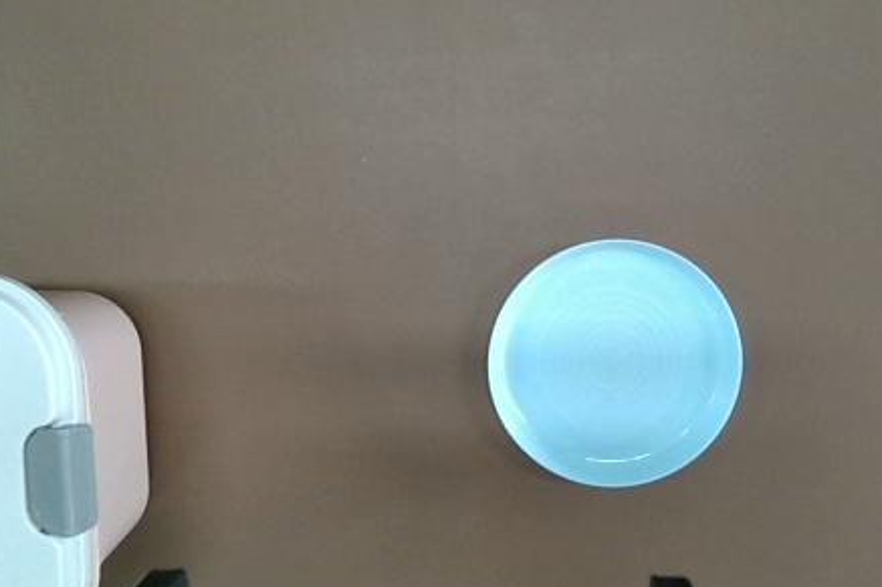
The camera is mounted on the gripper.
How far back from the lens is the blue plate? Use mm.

583mm

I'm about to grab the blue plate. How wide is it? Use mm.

184mm

